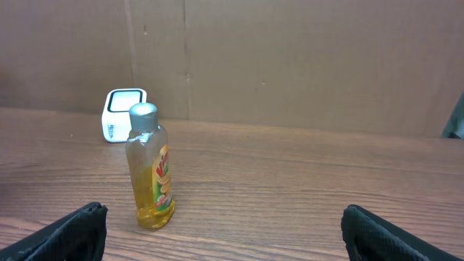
To grasp the yellow bottle, what opening width is needed? Give it in centimeters. Tell me briefly. For the yellow bottle, the width is 4.6 cm.
From the camera's point of view, is the white barcode scanner or the yellow bottle farther away? Answer in a sentence. Comparing the white barcode scanner and the yellow bottle, the more distant object is the white barcode scanner.
